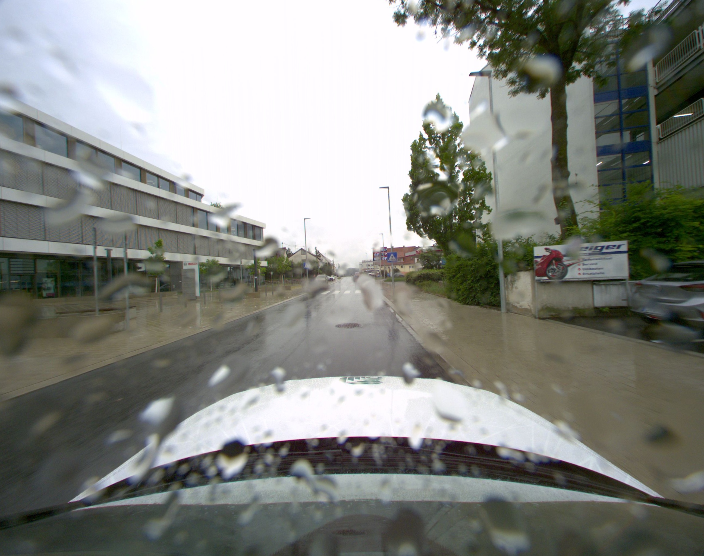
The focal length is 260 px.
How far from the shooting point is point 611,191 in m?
8.24

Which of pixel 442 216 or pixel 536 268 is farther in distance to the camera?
pixel 442 216

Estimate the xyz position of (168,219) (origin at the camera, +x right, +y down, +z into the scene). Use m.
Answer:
(-26.11, -7.77, 36.53)

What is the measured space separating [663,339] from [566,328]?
1478 mm

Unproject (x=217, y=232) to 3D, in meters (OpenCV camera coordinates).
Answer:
(-23.75, -7.39, 44.93)

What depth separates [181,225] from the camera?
38176 millimetres

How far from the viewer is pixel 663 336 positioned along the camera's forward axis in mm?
5008

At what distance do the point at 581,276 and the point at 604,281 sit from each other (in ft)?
2.07

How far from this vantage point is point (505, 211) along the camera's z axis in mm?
23412

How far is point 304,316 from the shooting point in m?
29.5

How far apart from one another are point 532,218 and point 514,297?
1500 centimetres

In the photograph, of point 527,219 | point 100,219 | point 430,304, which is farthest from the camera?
point 100,219

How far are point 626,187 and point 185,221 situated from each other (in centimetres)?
4648

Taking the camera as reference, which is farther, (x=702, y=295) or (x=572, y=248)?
(x=572, y=248)

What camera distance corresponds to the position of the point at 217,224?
150 feet

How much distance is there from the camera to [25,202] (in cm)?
2318

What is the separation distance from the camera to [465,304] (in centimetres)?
1104

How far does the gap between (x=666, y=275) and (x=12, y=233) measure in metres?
40.0

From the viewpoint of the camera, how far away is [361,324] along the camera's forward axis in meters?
8.24

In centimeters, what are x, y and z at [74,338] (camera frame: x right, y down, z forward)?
(-754, 164, 703)

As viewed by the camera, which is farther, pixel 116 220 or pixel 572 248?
pixel 116 220

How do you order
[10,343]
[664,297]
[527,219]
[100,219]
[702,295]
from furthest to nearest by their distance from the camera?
[100,219] > [527,219] > [10,343] > [664,297] > [702,295]

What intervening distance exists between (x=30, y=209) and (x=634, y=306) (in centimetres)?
4025
